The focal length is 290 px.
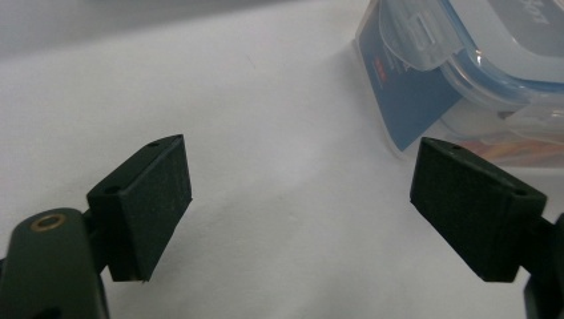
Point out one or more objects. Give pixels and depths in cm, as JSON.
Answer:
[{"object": "box", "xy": [466, 73], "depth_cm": 11.9}]

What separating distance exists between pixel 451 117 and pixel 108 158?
0.157 meters

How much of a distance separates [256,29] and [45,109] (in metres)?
0.128

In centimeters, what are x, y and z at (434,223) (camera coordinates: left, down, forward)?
(-5.0, 2.1, 9.5)

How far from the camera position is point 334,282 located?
0.120 m

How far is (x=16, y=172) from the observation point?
0.373 feet

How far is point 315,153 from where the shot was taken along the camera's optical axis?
0.153 m

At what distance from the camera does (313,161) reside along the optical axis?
0.491 ft

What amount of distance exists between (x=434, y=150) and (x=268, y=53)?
0.411 ft

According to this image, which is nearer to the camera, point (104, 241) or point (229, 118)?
point (104, 241)

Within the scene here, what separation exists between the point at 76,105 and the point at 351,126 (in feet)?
0.464

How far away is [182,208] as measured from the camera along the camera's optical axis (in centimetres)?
9.6

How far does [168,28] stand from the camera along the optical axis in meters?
0.175

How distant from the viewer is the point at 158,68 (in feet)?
0.517

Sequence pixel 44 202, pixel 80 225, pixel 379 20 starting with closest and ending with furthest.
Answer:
pixel 80 225
pixel 44 202
pixel 379 20

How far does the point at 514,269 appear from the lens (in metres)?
0.075

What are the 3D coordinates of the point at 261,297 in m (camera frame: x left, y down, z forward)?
(0.008, 0.053, 0.111)

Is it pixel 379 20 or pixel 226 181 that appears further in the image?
pixel 379 20
